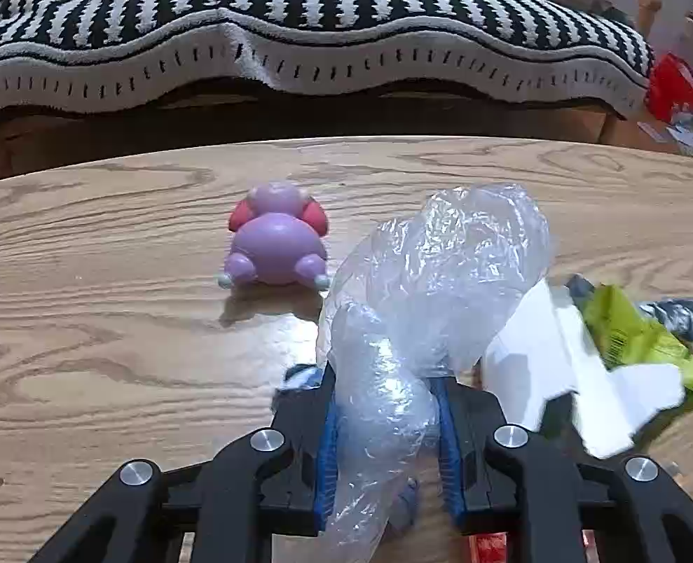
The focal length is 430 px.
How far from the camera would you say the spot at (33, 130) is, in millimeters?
661

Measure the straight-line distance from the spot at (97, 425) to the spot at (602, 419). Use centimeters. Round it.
24

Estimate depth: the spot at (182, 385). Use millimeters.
217

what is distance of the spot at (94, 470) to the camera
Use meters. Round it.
0.18

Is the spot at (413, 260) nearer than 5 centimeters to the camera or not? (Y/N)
N

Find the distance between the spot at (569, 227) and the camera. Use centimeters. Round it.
33

